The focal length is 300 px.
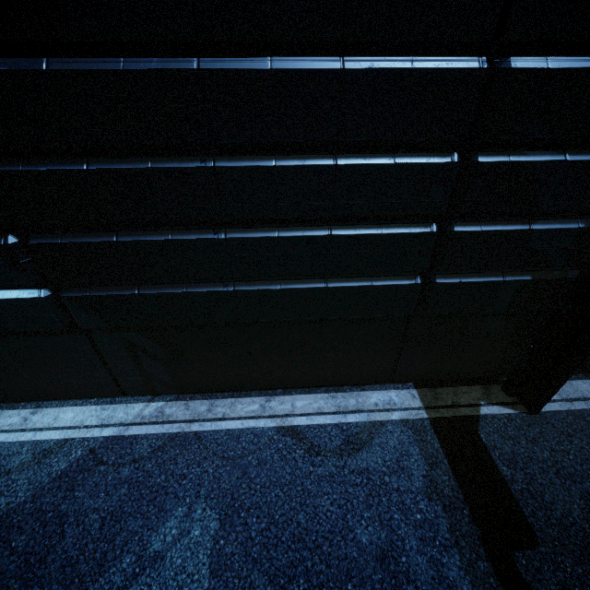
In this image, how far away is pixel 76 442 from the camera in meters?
5.82

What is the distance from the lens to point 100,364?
592 cm

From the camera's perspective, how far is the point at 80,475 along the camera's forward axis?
5.35 m

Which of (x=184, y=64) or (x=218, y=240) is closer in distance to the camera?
(x=184, y=64)

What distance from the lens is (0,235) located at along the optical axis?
406cm

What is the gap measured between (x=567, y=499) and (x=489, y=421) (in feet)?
4.96

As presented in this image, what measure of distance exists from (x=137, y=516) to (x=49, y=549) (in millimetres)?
1252

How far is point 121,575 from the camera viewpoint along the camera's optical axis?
429 centimetres

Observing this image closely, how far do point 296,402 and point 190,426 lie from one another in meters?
2.25

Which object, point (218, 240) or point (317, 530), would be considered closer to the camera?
point (218, 240)

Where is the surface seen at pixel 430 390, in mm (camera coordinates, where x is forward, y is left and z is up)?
(6738, -3085, -2179)

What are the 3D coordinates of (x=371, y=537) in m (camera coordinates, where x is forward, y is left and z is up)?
(4.62, -1.21, -3.81)

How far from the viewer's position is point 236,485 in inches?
205

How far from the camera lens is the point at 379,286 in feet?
15.9

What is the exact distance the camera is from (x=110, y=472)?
5.39 meters

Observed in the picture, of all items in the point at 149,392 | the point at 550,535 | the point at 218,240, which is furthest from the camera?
the point at 149,392

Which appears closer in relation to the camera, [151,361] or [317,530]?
[317,530]

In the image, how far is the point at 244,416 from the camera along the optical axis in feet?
20.5

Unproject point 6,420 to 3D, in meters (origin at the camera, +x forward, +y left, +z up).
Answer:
(6.19, 6.05, -2.64)

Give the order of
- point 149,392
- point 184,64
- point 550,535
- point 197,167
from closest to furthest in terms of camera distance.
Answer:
1. point 184,64
2. point 197,167
3. point 550,535
4. point 149,392

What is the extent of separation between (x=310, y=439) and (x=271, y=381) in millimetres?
1438

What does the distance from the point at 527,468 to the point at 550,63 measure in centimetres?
629

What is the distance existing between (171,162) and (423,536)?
21.4 feet
